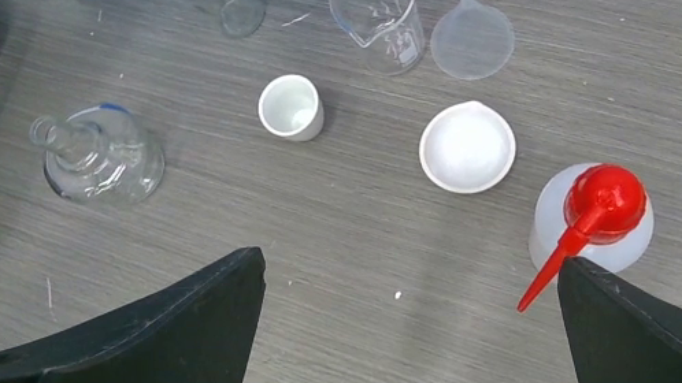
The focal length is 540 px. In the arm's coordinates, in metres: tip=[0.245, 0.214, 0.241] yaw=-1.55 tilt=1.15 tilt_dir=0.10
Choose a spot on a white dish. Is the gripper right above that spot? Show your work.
White dish: pixel (469, 144)
Where the gripper would land: (474, 320)
Gap right in the image ≈ -0.001 m
Gap up in the image ≈ 0.120 m
Image right, in the arm's axes = (cos(yaw), sin(yaw)) = (cos(-1.55), sin(-1.55)) = (0.021, -1.000)
Image up, in the arm's axes = (-sin(yaw), cos(yaw)) = (1.000, 0.021)
Move = gap right * image right + gap up * image up = -0.001 * (0.021, -1.000) + 0.120 * (1.000, 0.021) = (0.120, 0.004) m
Goal = tip + move = (0.245, 0.214) + (0.120, 0.004) = (0.365, 0.218) m
Distance to move = sqrt(0.120^2 + 0.004^2) = 0.120 m
Lined up (within 0.02 m)? 0.120 >= 0.02, so no
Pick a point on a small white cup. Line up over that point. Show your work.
Small white cup: pixel (289, 104)
Where the gripper would land: (474, 320)
Gap right in the image ≈ -0.131 m
Gap up in the image ≈ 0.155 m
Image right, in the arm's axes = (cos(yaw), sin(yaw)) = (cos(-1.55), sin(-1.55)) = (0.021, -1.000)
Image up, in the arm's axes = (-sin(yaw), cos(yaw)) = (1.000, 0.021)
Move = gap right * image right + gap up * image up = -0.131 * (0.021, -1.000) + 0.155 * (1.000, 0.021) = (0.152, 0.134) m
Goal = tip + move = (0.245, 0.214) + (0.152, 0.134) = (0.397, 0.348) m
Distance to move = sqrt(0.152^2 + 0.134^2) = 0.203 m
Lined up already (within 0.02 m)? 0.203 >= 0.02, so no
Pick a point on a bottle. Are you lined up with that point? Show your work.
Bottle: pixel (102, 157)
Where the gripper would land: (474, 320)
Gap right in the image ≈ -0.254 m
Gap up in the image ≈ 0.108 m
Image right, in the arm's axes = (cos(yaw), sin(yaw)) = (cos(-1.55), sin(-1.55)) = (0.021, -1.000)
Image up, in the arm's axes = (-sin(yaw), cos(yaw)) = (1.000, 0.021)
Move = gap right * image right + gap up * image up = -0.254 * (0.021, -1.000) + 0.108 * (1.000, 0.021) = (0.103, 0.256) m
Goal = tip + move = (0.245, 0.214) + (0.103, 0.256) = (0.348, 0.470) m
Distance to move = sqrt(0.103^2 + 0.256^2) = 0.276 m
Lined up (within 0.02 m)? 0.276 >= 0.02, so no
